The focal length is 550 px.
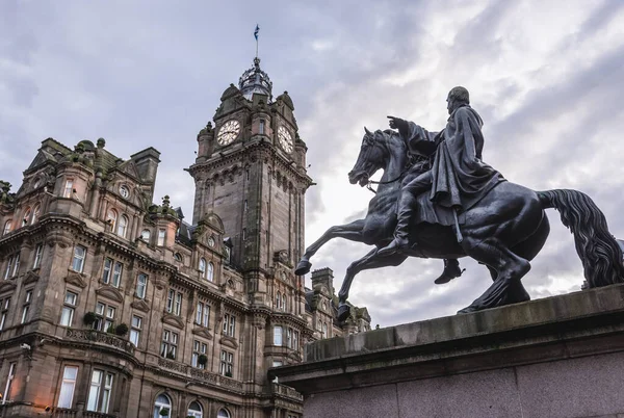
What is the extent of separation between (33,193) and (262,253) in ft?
75.3

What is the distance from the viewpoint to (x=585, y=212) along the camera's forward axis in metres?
7.52

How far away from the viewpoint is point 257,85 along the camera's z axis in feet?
247

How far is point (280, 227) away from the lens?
60000 mm

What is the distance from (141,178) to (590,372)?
45.5 meters

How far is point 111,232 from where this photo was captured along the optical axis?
38.9m

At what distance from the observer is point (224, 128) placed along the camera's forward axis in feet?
214

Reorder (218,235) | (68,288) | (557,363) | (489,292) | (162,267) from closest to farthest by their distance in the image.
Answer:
(557,363), (489,292), (68,288), (162,267), (218,235)

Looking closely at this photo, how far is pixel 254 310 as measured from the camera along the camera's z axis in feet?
168

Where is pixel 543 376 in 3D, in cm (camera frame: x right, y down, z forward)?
(267, 194, 629)

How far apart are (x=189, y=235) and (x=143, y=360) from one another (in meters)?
15.3

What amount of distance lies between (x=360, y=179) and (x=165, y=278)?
34.7 meters

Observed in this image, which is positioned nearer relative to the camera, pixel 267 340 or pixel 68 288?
pixel 68 288

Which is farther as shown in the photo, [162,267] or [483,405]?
[162,267]

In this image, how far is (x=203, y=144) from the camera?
65875mm

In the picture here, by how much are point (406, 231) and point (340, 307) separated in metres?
1.75

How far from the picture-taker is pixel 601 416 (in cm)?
585

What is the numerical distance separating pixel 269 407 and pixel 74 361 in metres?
20.5

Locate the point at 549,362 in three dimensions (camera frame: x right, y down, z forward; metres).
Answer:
(2.75, 1.77, 6.31)

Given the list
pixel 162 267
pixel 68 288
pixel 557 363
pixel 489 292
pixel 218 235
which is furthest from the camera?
pixel 218 235

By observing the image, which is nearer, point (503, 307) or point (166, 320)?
point (503, 307)

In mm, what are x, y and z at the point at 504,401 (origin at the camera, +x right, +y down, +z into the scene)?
(2247, 2247, 6355)

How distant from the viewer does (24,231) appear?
35844 mm
